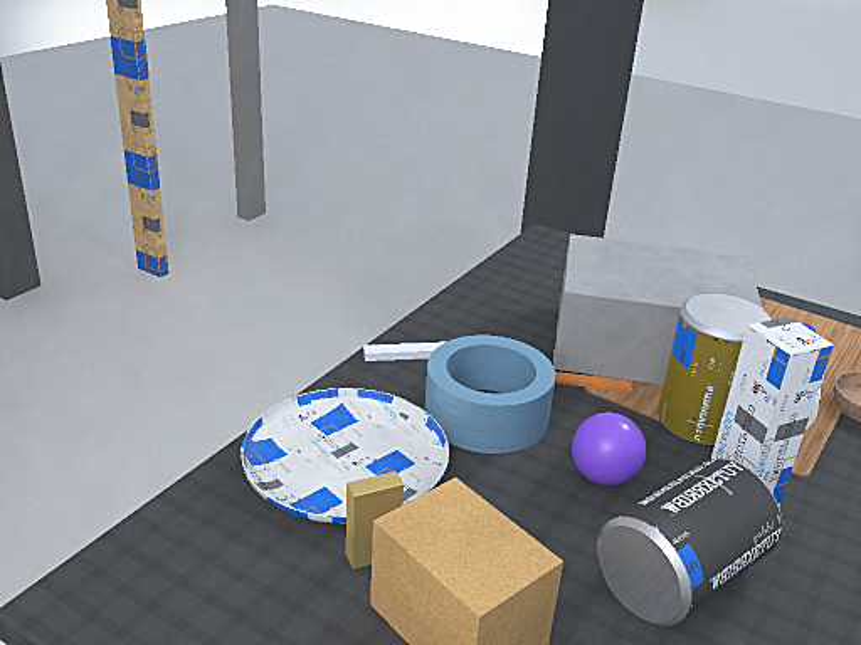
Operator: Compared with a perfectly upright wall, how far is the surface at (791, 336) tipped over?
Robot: around 90°
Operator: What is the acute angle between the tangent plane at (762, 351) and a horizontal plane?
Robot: around 90°
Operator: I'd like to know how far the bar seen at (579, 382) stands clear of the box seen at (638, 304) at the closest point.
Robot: around 0.2in
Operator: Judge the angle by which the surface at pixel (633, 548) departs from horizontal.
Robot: around 90°
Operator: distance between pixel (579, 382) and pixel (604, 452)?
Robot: around 6.0in
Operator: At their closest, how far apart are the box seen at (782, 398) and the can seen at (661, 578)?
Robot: around 0.5in
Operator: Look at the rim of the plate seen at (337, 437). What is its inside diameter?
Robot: around 6.2in
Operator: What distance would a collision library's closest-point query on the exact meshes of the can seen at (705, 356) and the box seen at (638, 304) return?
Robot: around 0.6in
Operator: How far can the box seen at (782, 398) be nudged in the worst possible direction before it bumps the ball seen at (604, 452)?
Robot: around 1.8in
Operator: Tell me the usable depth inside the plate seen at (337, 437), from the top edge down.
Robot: around 0.7in
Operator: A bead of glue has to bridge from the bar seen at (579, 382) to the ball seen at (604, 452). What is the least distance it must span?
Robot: around 3.9in
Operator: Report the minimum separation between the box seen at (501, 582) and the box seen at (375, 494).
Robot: around 0.9in
